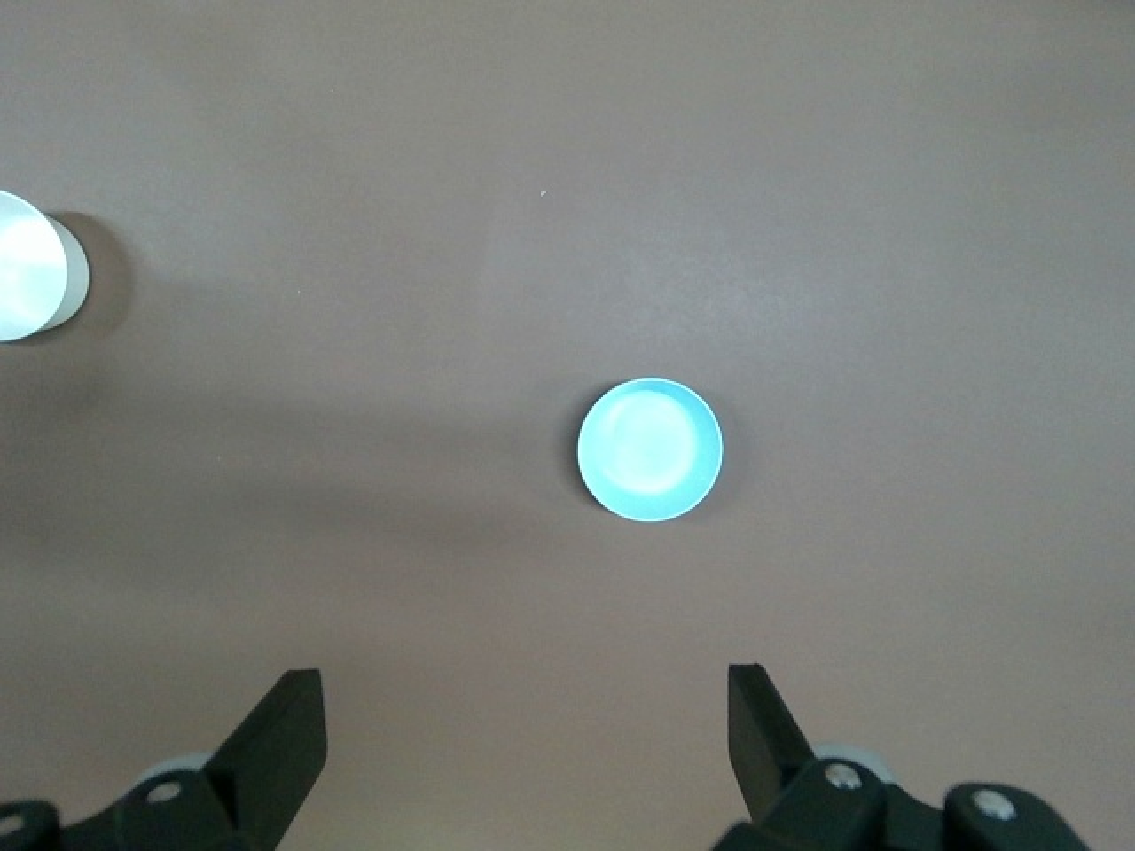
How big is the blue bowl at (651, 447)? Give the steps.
Real size ≈ 12.2 cm
Opposite edges: (579, 449), (722, 449)
Size in pixels = 722 - 579 = 143 px
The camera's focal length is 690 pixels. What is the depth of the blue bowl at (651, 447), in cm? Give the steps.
Distance from the camera = focal length · real size / size in pixels = 690 · 12.2 / 143 = 58.9 cm
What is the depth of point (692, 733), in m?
0.649
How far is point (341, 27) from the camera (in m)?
0.572
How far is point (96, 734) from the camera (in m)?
0.653
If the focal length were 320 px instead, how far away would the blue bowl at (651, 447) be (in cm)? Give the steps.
Distance from the camera = focal length · real size / size in pixels = 320 · 12.2 / 143 = 27.3 cm
